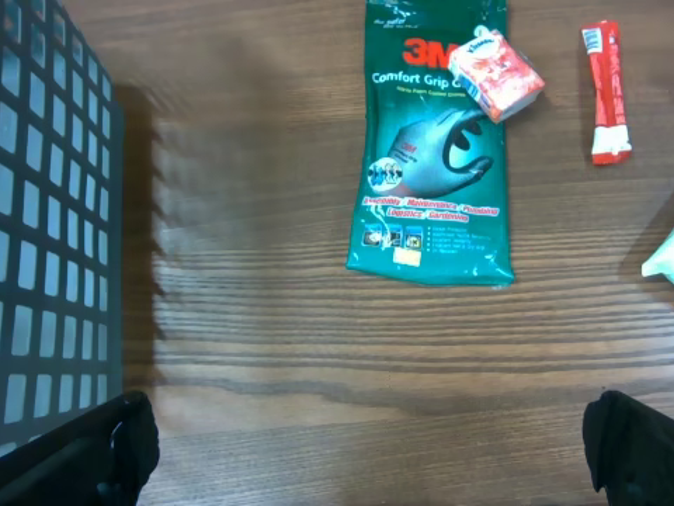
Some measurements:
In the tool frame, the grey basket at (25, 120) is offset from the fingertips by two hundred six millimetres to the left, twenty-six millimetres up and two hundred millimetres forward.
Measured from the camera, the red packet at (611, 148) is four hundred five millimetres away.
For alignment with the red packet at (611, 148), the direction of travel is right.
